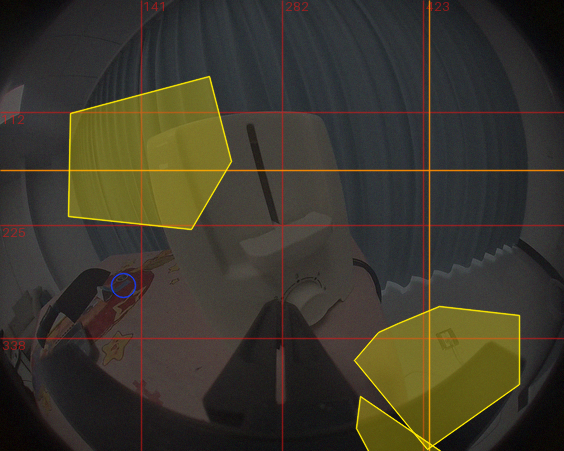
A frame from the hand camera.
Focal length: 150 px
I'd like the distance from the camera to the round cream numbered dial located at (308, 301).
The camera is 0.089 m from the round cream numbered dial located at (308, 301).
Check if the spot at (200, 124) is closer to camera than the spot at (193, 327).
Yep.
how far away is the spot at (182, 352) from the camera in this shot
Roughly 0.103 m.
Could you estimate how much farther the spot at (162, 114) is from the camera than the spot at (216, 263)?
0.635 m behind.
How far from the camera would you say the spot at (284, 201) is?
Roughly 0.084 m.
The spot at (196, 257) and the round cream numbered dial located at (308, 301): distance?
That's roughly 0.070 m.
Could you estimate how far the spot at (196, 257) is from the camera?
About 0.069 m from the camera.
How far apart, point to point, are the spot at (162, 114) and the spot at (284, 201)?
Approximately 1.233 m.
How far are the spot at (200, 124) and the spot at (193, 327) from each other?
Somewhere around 0.186 m.
